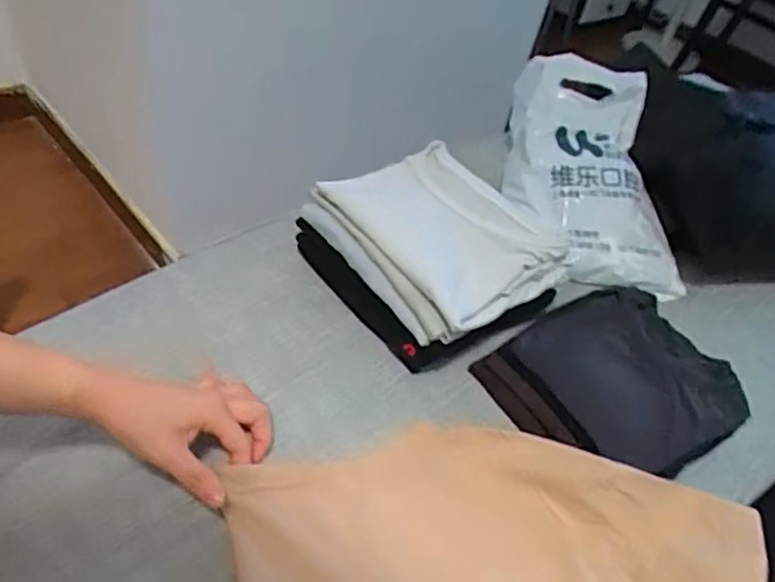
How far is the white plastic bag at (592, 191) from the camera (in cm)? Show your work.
Edge pixels: (560, 54), (601, 284)
Real span ≈ 29.4 cm
Span in the image = √((601 − 560)² + (284 − 54)²) = 234 px
Focal length ≈ 610 px
Distance from the camera = focal length × real span ÷ span in the image = 610 × 29.4 ÷ 234 = 76.6 cm
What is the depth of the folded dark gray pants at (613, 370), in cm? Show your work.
Edge pixels: (576, 298), (701, 457)
Real span ≈ 18.7 cm
Span in the image = √((701 − 576)² + (457 − 298)²) = 202 px
Distance from the camera = focal length × real span ÷ span in the image = 610 × 18.7 ÷ 202 = 56.5 cm
